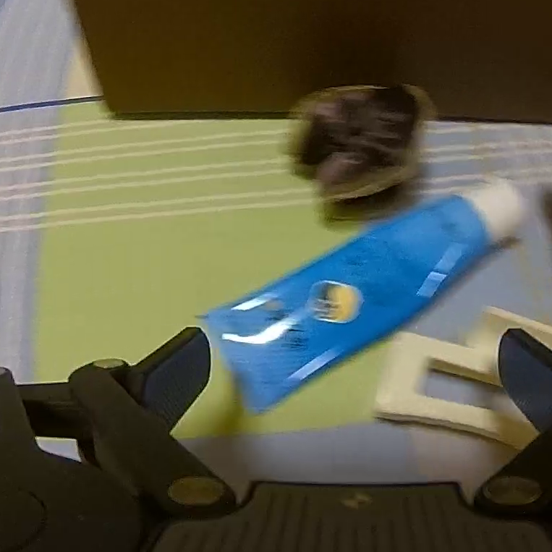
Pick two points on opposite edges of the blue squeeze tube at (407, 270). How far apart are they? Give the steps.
True size ≈ 13.9 cm
Edges: (229, 365), (523, 210)
Size in pixels = sqrt((523 - 229)^2 + (365 - 210)^2) = 332 px
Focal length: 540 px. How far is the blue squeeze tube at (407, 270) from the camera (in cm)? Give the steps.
Depth = focal length * true size / size in pixels = 540 * 13.9 / 332 = 22.6 cm
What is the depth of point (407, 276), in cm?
21.4
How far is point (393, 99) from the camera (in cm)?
22.6
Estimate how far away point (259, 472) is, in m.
0.181
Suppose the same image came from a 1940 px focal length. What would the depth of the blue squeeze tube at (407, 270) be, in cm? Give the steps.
Depth = focal length * true size / size in pixels = 1940 * 13.9 / 332 = 81.2 cm
